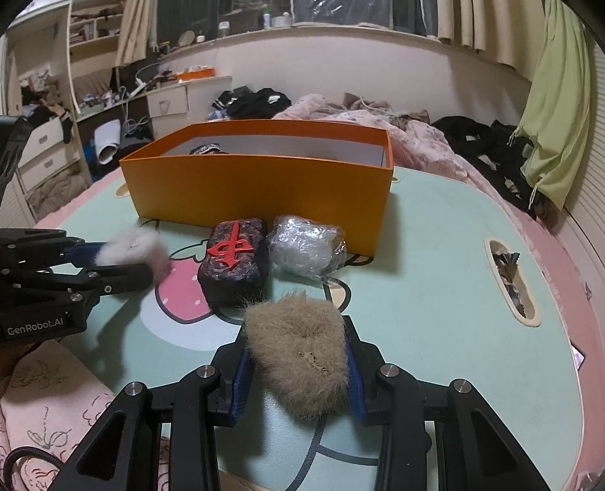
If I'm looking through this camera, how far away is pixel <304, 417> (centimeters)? 9.5 cm
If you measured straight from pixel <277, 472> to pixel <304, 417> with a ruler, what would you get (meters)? 0.030 m
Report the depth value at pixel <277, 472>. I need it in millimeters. 74 mm
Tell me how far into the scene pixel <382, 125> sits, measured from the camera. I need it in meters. 0.577 m
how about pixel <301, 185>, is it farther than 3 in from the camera yes
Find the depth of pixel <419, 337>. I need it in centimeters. 12.9 cm
